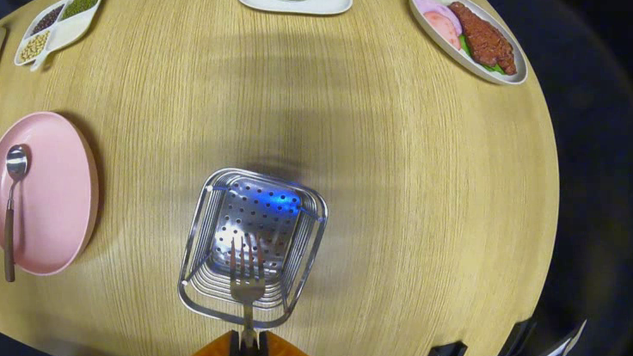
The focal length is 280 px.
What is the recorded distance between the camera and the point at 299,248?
0.835ft

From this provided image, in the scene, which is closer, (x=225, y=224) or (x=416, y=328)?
(x=225, y=224)

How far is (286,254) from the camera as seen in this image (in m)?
0.252

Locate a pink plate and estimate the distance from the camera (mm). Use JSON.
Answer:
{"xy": [53, 193], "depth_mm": 215}

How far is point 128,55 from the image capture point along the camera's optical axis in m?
0.245

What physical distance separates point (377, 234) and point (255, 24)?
11.33 inches

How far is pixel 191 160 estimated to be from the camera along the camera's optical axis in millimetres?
251

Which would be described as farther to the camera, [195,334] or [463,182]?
[463,182]

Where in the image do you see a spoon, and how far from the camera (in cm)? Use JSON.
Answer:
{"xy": [12, 206], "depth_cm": 19.2}

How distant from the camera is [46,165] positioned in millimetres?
213

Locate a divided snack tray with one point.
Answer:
(60, 24)

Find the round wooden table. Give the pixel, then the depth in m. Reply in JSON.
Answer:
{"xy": [397, 185], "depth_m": 0.279}

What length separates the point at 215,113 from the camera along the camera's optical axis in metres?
0.256

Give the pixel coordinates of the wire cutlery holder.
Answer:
(253, 245)

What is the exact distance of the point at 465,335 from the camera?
0.985 ft

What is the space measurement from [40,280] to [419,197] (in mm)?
481

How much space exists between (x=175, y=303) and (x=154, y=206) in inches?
4.86

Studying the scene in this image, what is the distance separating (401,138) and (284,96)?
0.409 ft

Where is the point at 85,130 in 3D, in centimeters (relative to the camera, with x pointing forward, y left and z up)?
(23.3, 24.7, 7.5)

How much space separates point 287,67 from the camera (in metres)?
0.268

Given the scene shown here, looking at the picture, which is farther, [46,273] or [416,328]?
[416,328]

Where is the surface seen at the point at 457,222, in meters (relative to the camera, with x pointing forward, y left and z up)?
(0.290, -0.163, -0.049)
